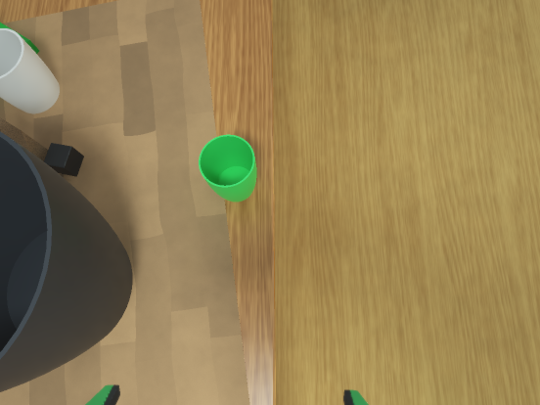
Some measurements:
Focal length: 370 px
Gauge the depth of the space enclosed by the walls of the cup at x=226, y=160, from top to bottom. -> 67 millimetres
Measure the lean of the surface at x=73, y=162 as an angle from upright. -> 0°
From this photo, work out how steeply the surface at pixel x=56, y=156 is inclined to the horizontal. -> 0°
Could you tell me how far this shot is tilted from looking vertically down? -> 19°
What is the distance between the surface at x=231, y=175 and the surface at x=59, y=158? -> 224 millimetres
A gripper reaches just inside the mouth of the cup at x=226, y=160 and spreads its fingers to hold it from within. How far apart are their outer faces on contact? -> 59 millimetres
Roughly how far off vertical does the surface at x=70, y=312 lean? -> 4°
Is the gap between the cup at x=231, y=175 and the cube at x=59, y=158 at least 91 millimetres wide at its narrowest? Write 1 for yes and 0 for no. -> 1
